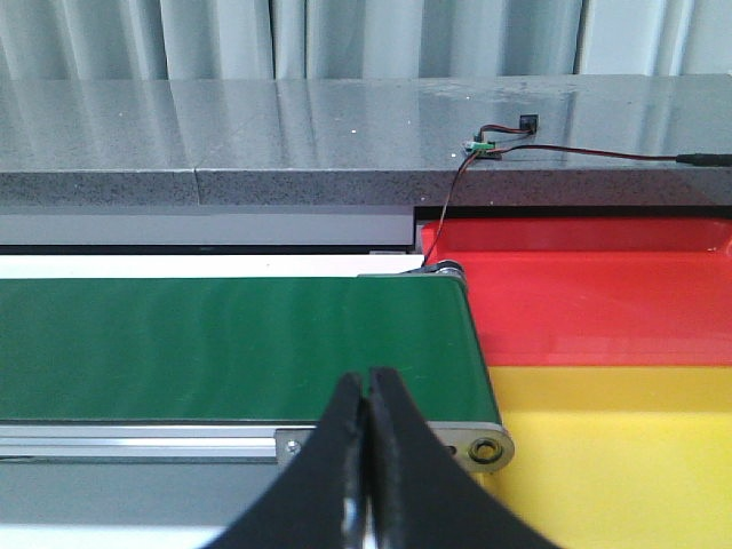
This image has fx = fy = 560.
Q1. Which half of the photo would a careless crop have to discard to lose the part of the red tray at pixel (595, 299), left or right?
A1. right

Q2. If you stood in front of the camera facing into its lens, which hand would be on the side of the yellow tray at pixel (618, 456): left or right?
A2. left

